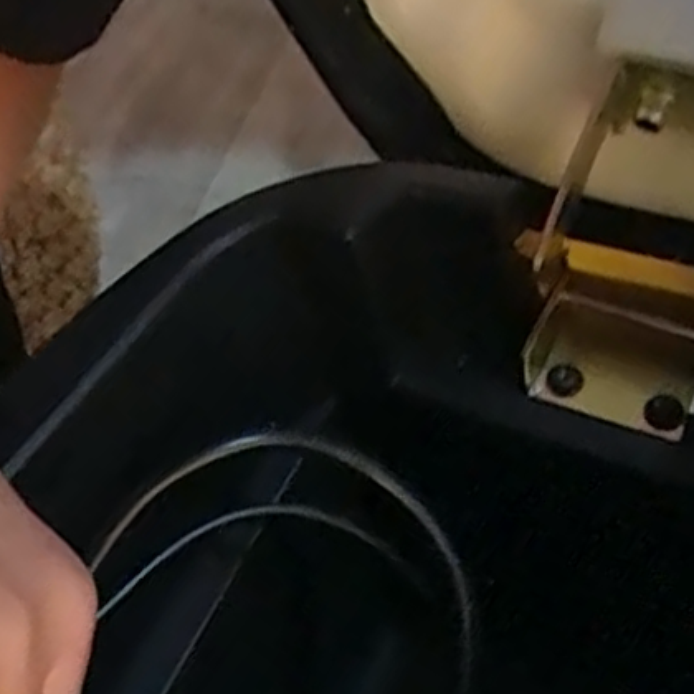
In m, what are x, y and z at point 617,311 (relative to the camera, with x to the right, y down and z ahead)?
(0.080, -0.010, 0.295)

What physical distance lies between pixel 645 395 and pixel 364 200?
0.320ft

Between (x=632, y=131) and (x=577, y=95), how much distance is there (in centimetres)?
2.0

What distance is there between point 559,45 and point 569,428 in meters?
0.111

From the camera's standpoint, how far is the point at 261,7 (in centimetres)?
99.5

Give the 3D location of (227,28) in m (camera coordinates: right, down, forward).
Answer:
(-0.122, -0.325, 1.036)

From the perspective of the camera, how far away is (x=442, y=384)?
0.936 ft

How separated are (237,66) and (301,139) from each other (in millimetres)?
117

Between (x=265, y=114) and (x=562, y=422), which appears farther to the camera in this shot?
(x=265, y=114)

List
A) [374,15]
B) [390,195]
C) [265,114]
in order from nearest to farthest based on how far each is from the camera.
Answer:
1. [390,195]
2. [374,15]
3. [265,114]

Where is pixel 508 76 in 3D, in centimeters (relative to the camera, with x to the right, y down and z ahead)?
(4.9, -8.3, 30.9)

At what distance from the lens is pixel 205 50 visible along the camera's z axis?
105.3 centimetres

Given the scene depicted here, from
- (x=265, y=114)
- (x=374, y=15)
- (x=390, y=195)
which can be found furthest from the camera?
(x=265, y=114)

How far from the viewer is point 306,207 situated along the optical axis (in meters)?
0.276

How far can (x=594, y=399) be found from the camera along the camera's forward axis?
0.292 metres

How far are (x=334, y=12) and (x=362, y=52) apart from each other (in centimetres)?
1.5

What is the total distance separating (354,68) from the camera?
31.7 cm

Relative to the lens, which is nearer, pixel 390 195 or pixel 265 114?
pixel 390 195

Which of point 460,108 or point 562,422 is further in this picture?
point 460,108

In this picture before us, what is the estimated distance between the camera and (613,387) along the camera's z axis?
0.956ft

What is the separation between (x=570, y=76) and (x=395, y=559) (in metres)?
0.150

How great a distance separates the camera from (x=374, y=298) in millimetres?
276

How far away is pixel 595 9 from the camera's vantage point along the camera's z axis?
0.935 ft
